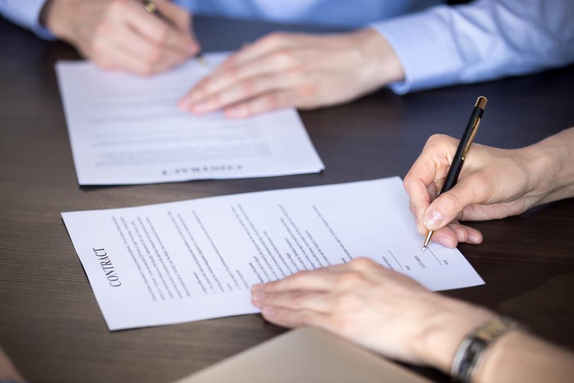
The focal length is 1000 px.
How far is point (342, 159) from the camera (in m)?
0.88
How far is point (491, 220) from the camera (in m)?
0.81
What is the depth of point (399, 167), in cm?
86.9
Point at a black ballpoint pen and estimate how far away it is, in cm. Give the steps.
Location: (461, 154)
Opposite edges: (422, 249), (484, 97)
Size in pixels = √((484 − 422)² + (249 − 97)²) = 164 px
Real size ≈ 12.6 cm
Depth = focal length × real size ÷ size in pixels = 1000 × 12.6 ÷ 164 = 76.8 cm
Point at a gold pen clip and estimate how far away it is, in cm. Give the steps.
Location: (475, 125)
Opposite edges: (464, 160), (483, 96)
Size in pixels = √((483 − 464)² + (160 − 96)²) = 67 px
Real size ≈ 5.1 cm
Depth = focal length × real size ÷ size in pixels = 1000 × 5.1 ÷ 67 = 76.1 cm
